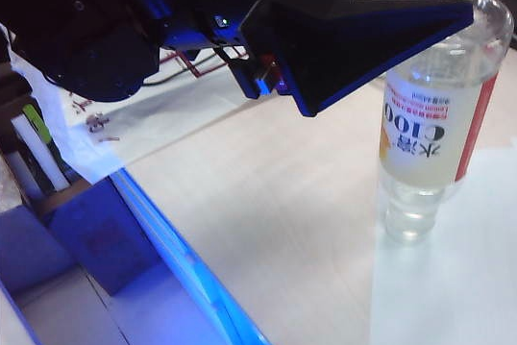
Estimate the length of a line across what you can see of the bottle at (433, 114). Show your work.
Real size ≈ 6.1 cm
Edges: (385, 98), (478, 130)
Apparent size = √((478 - 385)² + (130 - 98)²) = 98 px
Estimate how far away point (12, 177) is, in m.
1.046
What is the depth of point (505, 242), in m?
0.378
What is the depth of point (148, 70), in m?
0.284
